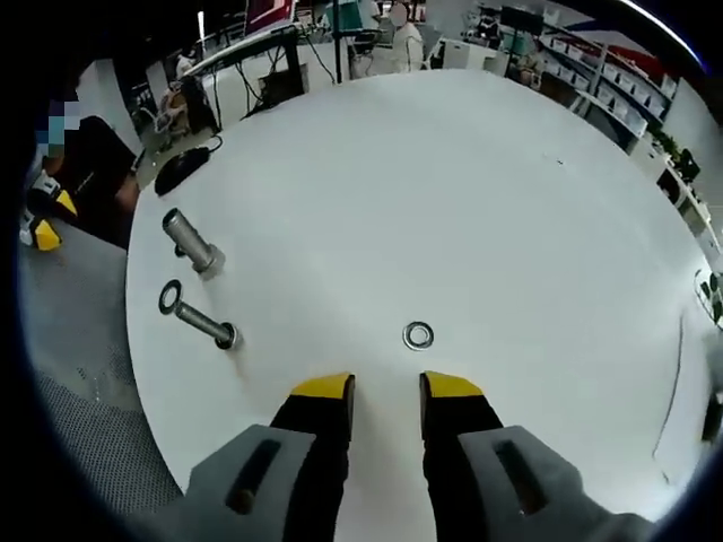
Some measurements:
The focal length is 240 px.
[request] Does the small metal washer @ 415,326 have a width larger than 3 cm?
[1] Yes
[2] No
[reply] 2
[request] Distance of the small metal washer @ 415,326 from the lens?
[1] 6.4 cm
[2] 14.6 cm
[3] 9.7 cm
[reply] 2
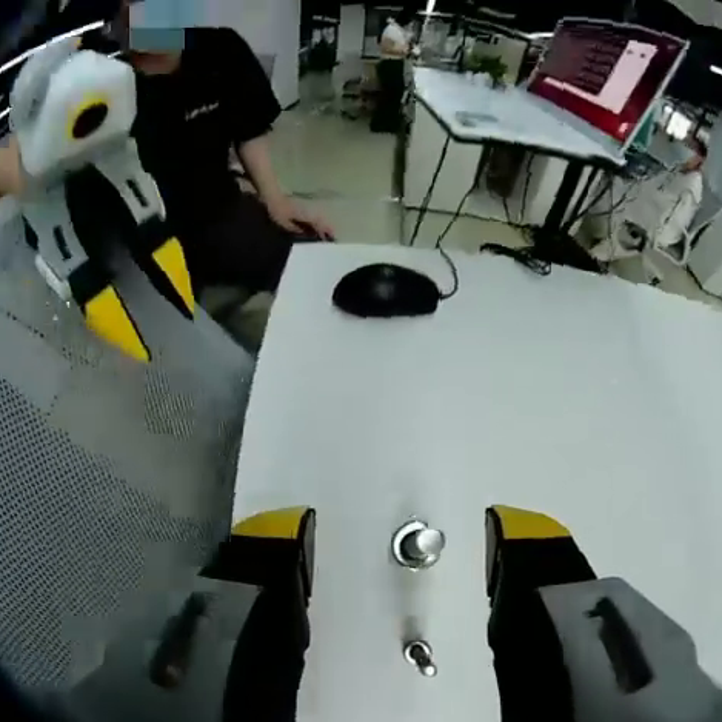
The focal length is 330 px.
[request] Distance of the black mouse from the lens?
[1] 33.1 cm
[2] 58.8 cm
[reply] 1
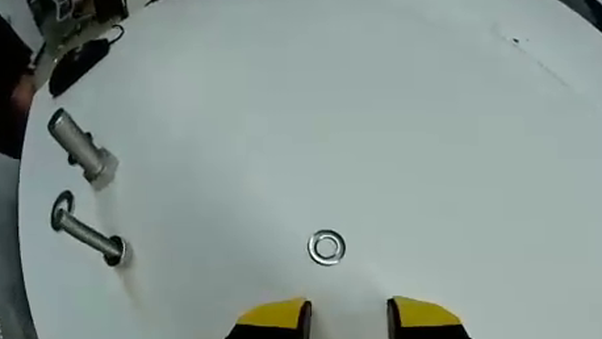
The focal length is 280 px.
[request] Distance of the small metal washer @ 324,235 from the lens?
[1] 20.4 cm
[2] 14.5 cm
[3] 28.7 cm
[4] 10.3 cm
[reply] 2
